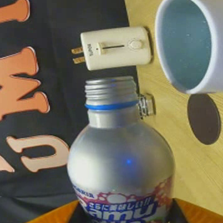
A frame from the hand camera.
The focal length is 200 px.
> Estimate the distance from the camera to the bottle at (120,172). Answer in centimeters.
10
> Please report the distance between the lens and the dark round coaster at (204,118). Answer in centimeters.
29
> Under 100 cm from the camera, the cream plug-in gadget at (114,47)?
yep
> Check: the surface at (164,49) nearer than 6 cm to camera?
nope
> Which is the far one, the surface at (14,140) or the surface at (79,72)?
surface at (14,140)
